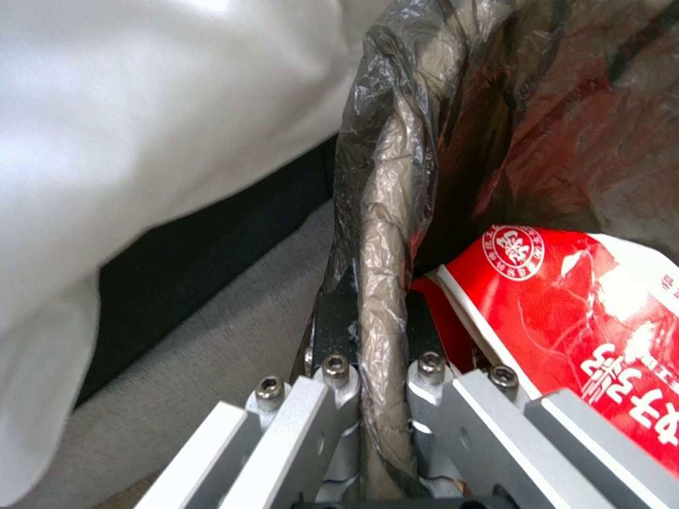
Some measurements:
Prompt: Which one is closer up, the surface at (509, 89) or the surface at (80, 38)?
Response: The surface at (80, 38).

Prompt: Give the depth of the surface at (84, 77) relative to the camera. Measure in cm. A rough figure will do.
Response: 12 cm.

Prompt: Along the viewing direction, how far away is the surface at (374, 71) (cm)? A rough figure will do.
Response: 12 cm.

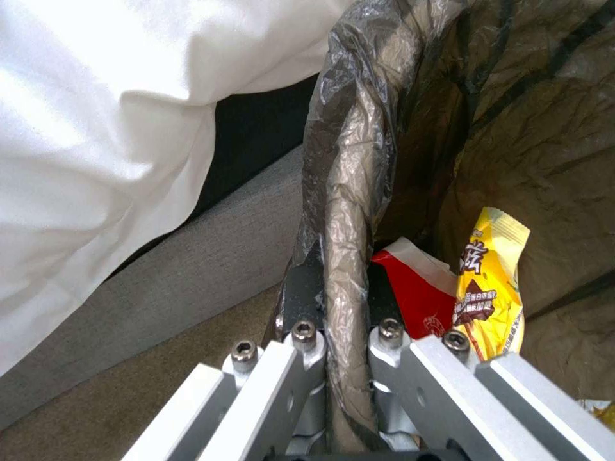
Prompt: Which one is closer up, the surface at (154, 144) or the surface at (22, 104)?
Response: The surface at (22, 104).

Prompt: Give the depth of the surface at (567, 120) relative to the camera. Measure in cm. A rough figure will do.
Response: 17 cm.

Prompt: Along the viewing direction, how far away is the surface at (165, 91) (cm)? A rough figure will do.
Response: 23 cm.

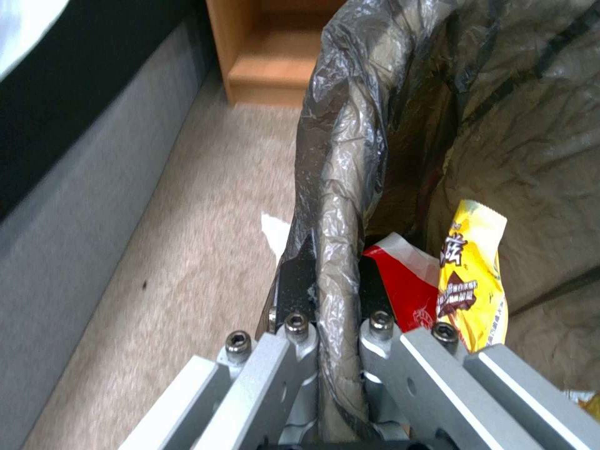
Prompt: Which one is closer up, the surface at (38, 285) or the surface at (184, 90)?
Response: The surface at (38, 285).

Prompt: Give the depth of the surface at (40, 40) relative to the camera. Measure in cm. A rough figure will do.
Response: 37 cm.

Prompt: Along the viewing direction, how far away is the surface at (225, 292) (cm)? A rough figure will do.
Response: 52 cm.

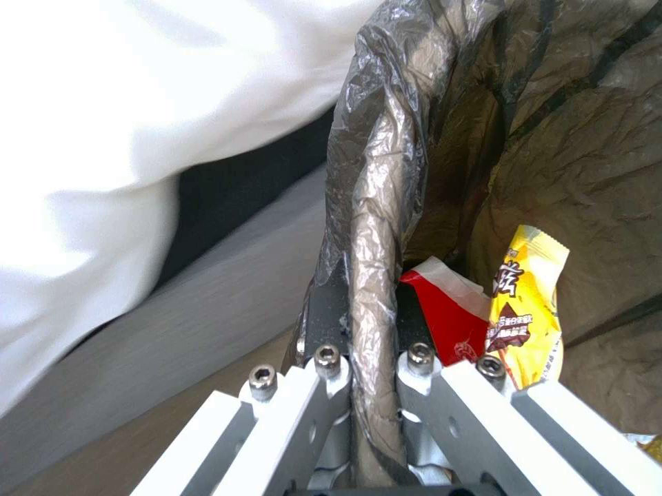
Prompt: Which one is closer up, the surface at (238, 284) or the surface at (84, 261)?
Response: The surface at (84, 261).

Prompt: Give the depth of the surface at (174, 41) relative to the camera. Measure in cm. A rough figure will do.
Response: 23 cm.

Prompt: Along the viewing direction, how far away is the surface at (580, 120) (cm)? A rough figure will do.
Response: 18 cm.

